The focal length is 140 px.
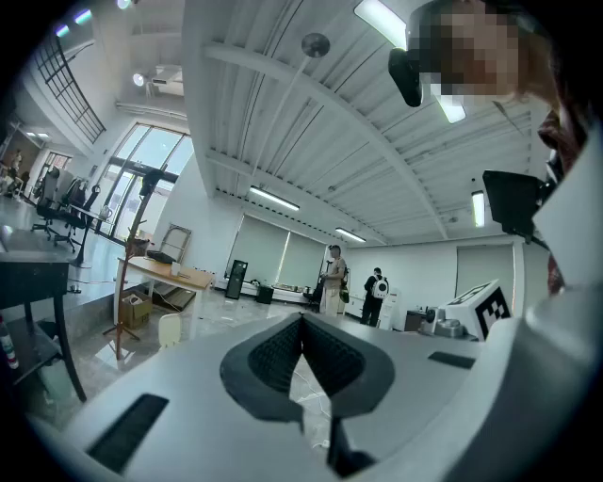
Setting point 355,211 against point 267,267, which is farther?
point 267,267

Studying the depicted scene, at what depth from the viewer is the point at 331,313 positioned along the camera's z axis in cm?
279.4

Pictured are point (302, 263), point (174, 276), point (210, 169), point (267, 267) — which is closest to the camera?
point (174, 276)

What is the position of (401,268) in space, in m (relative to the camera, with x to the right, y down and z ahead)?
(3.029, 0.766, 3.695)

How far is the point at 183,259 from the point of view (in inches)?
135.16

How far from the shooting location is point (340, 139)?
166.0 centimetres

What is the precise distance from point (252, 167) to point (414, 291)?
498.6 cm

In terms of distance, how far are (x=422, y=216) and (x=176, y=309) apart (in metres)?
5.128

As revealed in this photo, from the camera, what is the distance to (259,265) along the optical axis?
4583 mm

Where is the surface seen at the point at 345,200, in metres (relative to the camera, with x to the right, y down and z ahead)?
(1.017, -0.963, 3.075)

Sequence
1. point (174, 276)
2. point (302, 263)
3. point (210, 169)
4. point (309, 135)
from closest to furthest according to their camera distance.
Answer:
1. point (174, 276)
2. point (309, 135)
3. point (210, 169)
4. point (302, 263)

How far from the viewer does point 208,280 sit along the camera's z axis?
159.7 cm

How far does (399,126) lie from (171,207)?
551.0 centimetres

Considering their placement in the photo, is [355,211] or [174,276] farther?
[355,211]

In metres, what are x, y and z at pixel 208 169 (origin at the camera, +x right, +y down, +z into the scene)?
(-2.106, -1.689, 2.719)

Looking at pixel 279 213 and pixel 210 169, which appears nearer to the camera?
pixel 210 169

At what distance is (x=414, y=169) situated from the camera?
1.676 m

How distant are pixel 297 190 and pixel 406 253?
367.3 cm

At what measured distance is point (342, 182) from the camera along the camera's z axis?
251.1 cm

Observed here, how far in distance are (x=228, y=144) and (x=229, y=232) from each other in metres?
2.690

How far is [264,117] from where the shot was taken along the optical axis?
5.022 feet

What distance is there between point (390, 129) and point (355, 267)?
4563mm

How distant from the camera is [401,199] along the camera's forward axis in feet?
7.795
